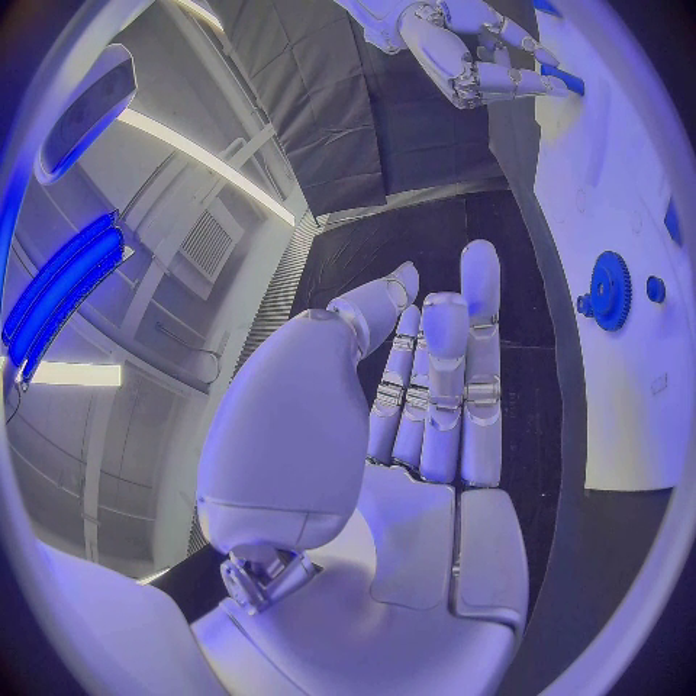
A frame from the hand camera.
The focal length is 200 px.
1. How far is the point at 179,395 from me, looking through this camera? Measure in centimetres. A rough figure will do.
131 centimetres
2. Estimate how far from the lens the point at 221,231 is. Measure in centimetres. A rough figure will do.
154 centimetres
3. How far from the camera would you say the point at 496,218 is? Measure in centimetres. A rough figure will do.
77 centimetres
